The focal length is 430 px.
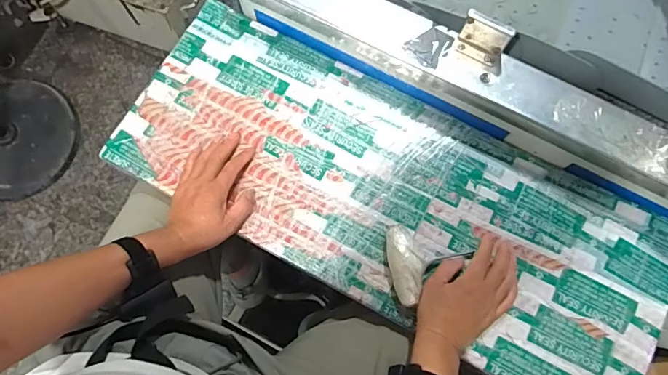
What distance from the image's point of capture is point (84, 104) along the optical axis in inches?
56.74

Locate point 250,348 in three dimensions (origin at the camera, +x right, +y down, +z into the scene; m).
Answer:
(-0.108, 0.210, 0.559)

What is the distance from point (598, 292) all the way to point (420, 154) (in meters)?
0.318

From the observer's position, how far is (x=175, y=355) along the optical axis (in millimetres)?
524

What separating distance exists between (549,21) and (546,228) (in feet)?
1.072

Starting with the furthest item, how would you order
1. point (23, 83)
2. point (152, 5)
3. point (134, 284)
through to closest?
point (23, 83)
point (152, 5)
point (134, 284)

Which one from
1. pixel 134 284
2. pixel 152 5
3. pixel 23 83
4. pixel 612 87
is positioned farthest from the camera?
pixel 23 83

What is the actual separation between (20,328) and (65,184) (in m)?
1.092

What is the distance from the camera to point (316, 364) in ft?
1.928

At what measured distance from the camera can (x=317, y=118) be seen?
0.674 m

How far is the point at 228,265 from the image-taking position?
3.072 feet

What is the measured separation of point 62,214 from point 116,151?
0.877m

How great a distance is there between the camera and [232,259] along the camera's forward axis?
0.936 meters

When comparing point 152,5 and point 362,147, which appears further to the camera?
point 152,5

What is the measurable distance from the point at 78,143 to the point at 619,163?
4.872 feet

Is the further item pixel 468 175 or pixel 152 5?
pixel 152 5

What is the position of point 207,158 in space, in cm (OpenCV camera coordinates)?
(-18.6, -4.4, 63.4)

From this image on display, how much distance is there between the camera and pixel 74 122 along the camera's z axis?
1420 millimetres

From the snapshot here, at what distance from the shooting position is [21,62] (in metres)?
1.484

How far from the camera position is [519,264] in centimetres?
61.9

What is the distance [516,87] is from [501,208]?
0.574ft

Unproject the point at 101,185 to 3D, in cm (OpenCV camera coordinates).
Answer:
(-74.0, -0.6, 136.8)
